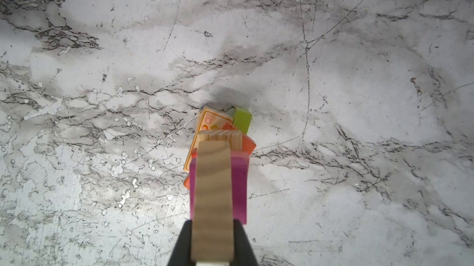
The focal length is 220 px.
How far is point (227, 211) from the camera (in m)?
0.08
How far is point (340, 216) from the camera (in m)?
0.23
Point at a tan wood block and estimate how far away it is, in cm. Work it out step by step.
Location: (212, 222)
Edge pixels: (194, 201), (232, 201)
Size in the image = 232 - 194 = 38 px
Actual size ≈ 1.4 cm
Depth = focal length · actual size / size in the image = 220 · 1.4 / 38 = 8.1 cm
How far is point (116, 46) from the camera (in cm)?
22.2
